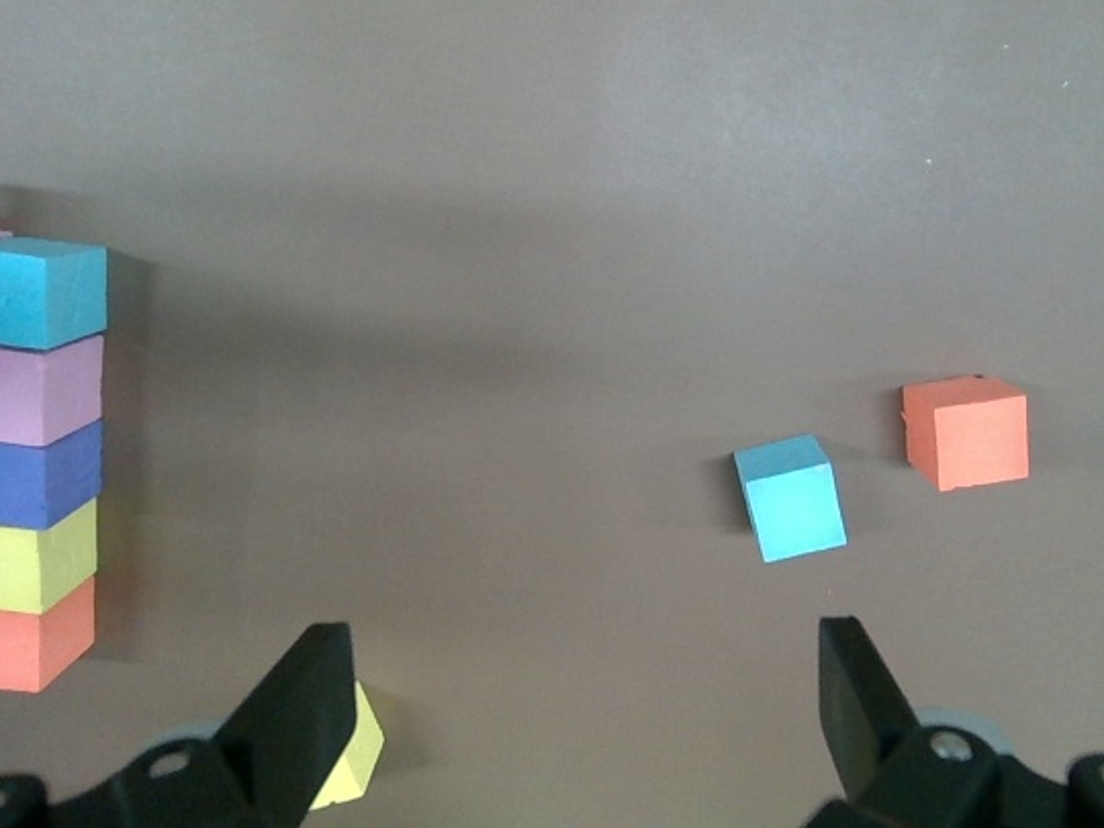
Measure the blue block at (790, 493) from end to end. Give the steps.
True span ≈ 8.0 cm
Endpoints: (777, 441), (805, 552)
Span in the image = √((805 − 777)² + (552 − 441)²) = 114 px
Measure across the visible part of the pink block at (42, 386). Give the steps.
True span ≈ 6.3 cm
Endpoints: (42, 352), (42, 446)
Span in the image = 446 − 352 = 94 px
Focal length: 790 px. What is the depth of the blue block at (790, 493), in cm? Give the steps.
Distance from the camera = focal length × true span / span in the image = 790 × 8.0 / 114 = 55.4 cm
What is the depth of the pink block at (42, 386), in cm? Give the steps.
Distance from the camera = focal length × true span / span in the image = 790 × 6.3 / 94 = 52.9 cm
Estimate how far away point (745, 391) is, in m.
0.57
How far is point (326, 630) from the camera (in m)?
0.15
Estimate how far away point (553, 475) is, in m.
0.58
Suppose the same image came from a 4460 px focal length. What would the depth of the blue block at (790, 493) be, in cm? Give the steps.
Distance from the camera = focal length × true span / span in the image = 4460 × 8.0 / 114 = 313.0 cm
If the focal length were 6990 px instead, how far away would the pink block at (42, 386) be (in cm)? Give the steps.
Distance from the camera = focal length × true span / span in the image = 6990 × 6.3 / 94 = 468.5 cm
